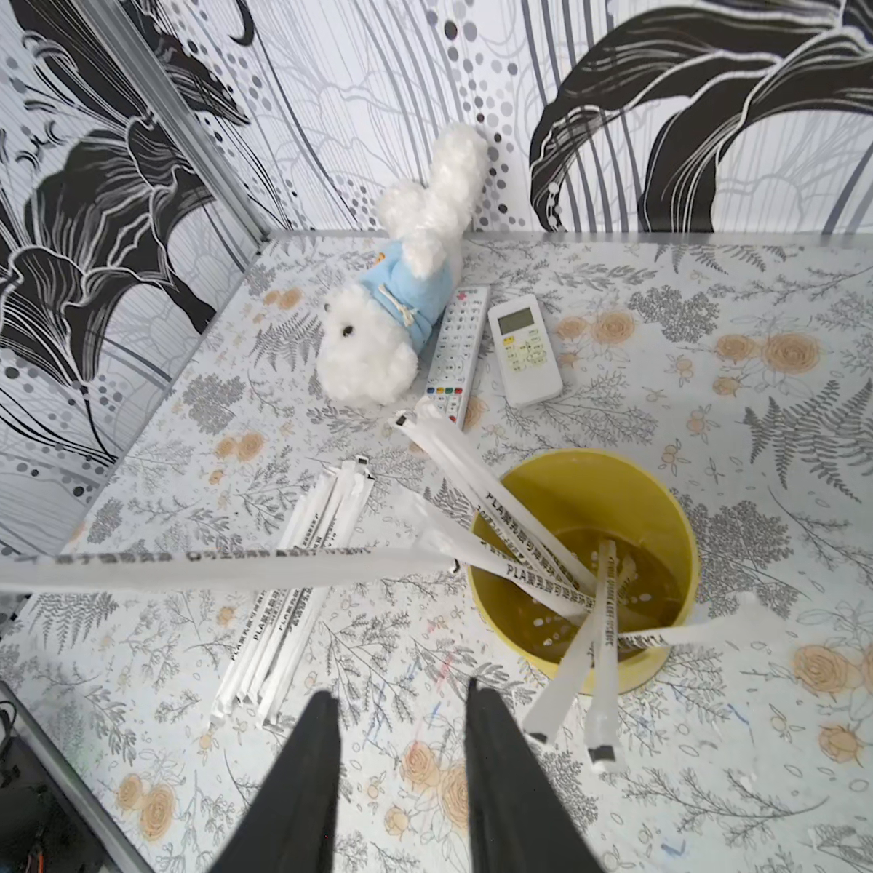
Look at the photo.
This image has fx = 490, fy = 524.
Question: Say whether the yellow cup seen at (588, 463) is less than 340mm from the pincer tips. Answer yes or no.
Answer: Yes.

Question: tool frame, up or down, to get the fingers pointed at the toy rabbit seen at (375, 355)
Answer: Down.

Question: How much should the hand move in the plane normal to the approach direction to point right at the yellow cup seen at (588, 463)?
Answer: Right 106mm, down 52mm.

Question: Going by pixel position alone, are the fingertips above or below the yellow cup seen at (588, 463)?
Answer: Below.

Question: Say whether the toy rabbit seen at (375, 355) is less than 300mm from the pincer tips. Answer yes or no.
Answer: No.

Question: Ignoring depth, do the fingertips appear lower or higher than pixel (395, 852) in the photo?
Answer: Higher.

